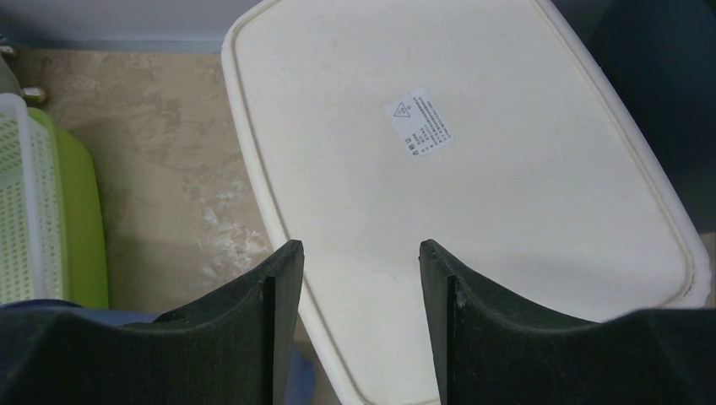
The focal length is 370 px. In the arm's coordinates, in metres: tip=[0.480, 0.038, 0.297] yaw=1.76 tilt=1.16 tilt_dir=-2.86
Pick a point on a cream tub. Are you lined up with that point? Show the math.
Cream tub: pixel (473, 169)
Going straight down, the gripper lands at: (392, 266)
Gap right in the image ≈ 0.054 m
Gap up in the image ≈ 0.061 m
Image right, in the arm's axes = (cos(yaw), sin(yaw)) = (cos(1.76), sin(1.76)) = (-0.188, 0.982)
Image up, in the arm's axes = (-sin(yaw), cos(yaw)) = (-0.982, -0.188)
Move = gap right * image right + gap up * image up = 0.054 * (-0.188, 0.982) + 0.061 * (-0.982, -0.188) = (-0.070, 0.042) m
Goal = tip + move = (0.480, 0.038) + (-0.070, 0.042) = (0.410, 0.080) m
Length of the move = sqrt((-0.070)^2 + 0.042^2) = 0.082 m
Lined up (within 0.02 m)? 0.082 >= 0.02, so no
